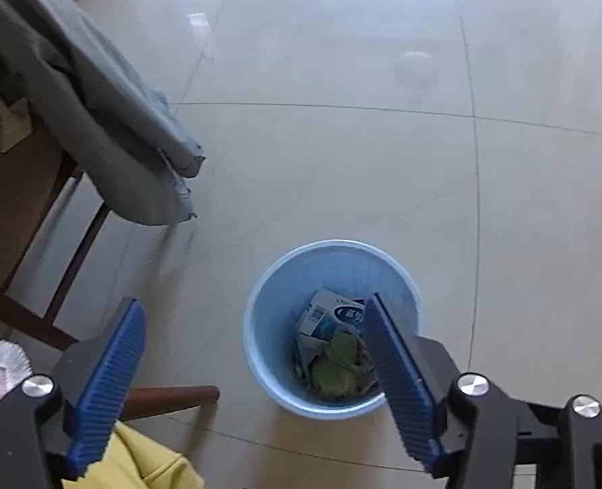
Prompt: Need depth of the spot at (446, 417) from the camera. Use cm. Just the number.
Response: 7.6

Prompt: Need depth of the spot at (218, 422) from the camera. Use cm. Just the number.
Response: 75.1

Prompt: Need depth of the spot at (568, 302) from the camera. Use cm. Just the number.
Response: 72.3

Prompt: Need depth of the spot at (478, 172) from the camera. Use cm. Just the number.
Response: 86.1

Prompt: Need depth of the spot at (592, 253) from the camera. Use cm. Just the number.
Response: 74.6

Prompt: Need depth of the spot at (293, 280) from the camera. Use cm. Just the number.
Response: 62.7

